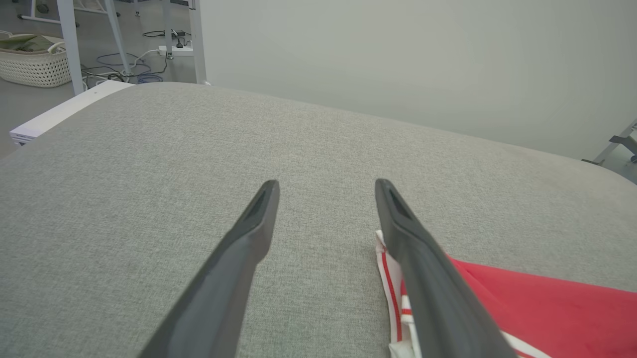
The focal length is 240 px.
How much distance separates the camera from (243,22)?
23.04 inches

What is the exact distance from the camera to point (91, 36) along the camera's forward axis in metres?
1.464

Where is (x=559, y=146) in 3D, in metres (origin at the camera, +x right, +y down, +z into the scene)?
(0.702, -0.068, 0.686)

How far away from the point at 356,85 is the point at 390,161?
0.393 meters

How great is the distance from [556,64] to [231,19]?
0.790 m

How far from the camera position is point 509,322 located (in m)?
0.181

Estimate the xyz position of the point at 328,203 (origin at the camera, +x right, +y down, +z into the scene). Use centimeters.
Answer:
(0.9, 3.4, 24.8)

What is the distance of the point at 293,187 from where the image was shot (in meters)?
0.255

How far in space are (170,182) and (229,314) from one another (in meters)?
0.212

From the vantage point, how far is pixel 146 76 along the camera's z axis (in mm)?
1204

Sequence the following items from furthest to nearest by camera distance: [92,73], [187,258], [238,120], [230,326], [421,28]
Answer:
[92,73]
[421,28]
[238,120]
[187,258]
[230,326]

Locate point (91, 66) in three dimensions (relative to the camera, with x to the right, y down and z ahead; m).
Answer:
(-1.145, -0.519, 1.168)

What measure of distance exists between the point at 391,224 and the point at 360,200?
17.8cm

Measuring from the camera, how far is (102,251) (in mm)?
174

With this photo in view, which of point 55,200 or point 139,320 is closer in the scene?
point 139,320

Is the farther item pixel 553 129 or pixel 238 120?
pixel 553 129

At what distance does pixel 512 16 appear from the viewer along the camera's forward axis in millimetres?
511

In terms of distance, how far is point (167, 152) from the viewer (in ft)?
0.865

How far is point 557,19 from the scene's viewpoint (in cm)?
50.0

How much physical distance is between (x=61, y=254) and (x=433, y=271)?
24.4cm

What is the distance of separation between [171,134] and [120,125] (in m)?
0.071

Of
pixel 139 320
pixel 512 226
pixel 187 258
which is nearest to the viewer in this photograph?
pixel 139 320

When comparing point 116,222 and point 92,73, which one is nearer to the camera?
point 116,222
